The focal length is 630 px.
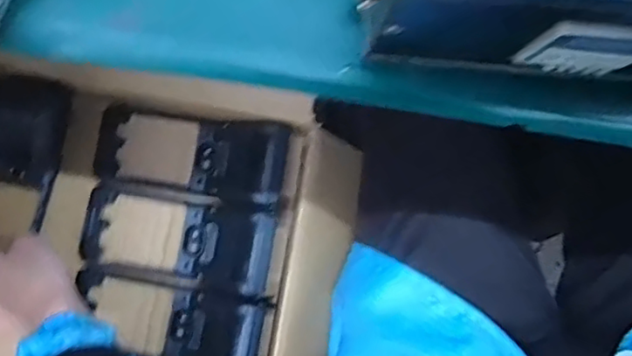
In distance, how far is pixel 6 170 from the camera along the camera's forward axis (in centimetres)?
57.3

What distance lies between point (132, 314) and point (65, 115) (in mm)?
192

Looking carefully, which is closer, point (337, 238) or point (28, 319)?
point (28, 319)

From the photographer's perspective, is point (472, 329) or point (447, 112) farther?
point (472, 329)

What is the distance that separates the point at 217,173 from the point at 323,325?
0.556 feet

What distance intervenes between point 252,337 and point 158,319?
101 mm

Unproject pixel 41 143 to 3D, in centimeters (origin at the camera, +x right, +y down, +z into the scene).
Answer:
(-24.8, -3.1, 54.8)

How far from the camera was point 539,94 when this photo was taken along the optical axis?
326 mm

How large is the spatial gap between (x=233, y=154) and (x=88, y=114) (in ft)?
0.458

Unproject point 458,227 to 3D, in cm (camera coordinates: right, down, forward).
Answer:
(11.5, 4.0, 52.2)

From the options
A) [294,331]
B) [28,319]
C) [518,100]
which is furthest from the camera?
[294,331]

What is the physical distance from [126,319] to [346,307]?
0.205 m

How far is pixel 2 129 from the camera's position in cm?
55.7

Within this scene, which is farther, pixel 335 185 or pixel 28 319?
pixel 335 185

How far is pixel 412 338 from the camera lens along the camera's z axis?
0.491m

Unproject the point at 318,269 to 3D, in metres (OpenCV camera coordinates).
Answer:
(0.001, 0.082, 0.569)

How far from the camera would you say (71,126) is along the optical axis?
55.4 cm

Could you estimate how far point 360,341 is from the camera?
0.516 m

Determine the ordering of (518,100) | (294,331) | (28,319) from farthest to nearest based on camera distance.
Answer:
1. (294,331)
2. (28,319)
3. (518,100)

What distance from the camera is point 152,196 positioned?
576mm

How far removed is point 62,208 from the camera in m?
0.566

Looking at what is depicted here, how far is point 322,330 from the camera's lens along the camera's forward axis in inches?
23.01

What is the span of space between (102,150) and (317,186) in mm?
203
